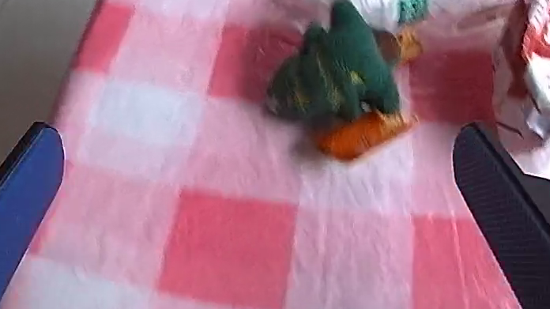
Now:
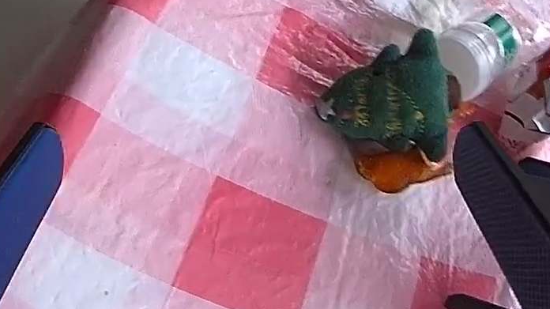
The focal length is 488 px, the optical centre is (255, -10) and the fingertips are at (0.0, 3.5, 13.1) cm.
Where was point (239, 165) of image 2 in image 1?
[201, 172]
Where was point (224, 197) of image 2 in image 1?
[191, 204]
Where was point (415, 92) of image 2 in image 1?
[344, 58]
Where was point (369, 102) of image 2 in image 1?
[304, 82]
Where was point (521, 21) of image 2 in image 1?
out of view
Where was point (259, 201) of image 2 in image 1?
[225, 200]
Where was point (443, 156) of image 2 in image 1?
[397, 109]
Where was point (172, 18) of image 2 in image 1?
[123, 64]
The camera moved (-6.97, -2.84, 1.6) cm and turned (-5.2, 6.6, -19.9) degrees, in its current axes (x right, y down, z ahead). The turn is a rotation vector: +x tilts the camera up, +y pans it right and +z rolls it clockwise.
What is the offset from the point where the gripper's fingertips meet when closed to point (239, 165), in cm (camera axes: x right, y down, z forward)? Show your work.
Same point in image 1: (201, 172)
Lens distortion: small
With the camera's turn undone = (201, 172) rotated by (5.2, -6.6, 19.9) degrees = (95, 89)
Parallax in x = 95 - 239 = -144 px
Pixels from centre = 95 - 255 = -160 px
Depth = (focal length * move right - pixels from centre * move ahead) / parallax = (488 * (-6.97) - (-160) * 1.6) / (-144) = (-3401.36 - (-256)) / (-144) = -3145.36 / (-144) = 21.8 cm
Right of the camera ~ -0.7 cm
Down from the camera ~ 8.2 cm
From the fingertips = (right, down, depth) - fingertips = (-0.7, 8.2, 21.8) - (0.0, 3.5, 13.1) = (-0.7, 4.7, 8.7) cm
Between the fingers? no
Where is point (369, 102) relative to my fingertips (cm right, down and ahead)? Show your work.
Same point in image 1: (304, 82)
Lens distortion: small
With the camera's turn undone = (304, 82) rotated by (5.2, -6.6, 19.9) degrees = (222, 39)
Parallax in x = 222 - 369 = -147 px
Pixels from centre = 222 - 255 = -33 px
Depth = (focal length * move right - pixels from centre * move ahead) / parallax = (488 * (-6.97) - (-33) * 1.6) / (-147) = (-3401.36 - (-52.8)) / (-147) = -3348.56 / (-147) = 22.8 cm
Right of the camera ~ 5.6 cm
Down from the camera ~ 5.5 cm
From the fingertips = (right, down, depth) - fingertips = (5.6, 5.5, 22.8) - (0.0, 3.5, 13.1) = (5.6, 2.0, 9.7) cm
Between the fingers? no
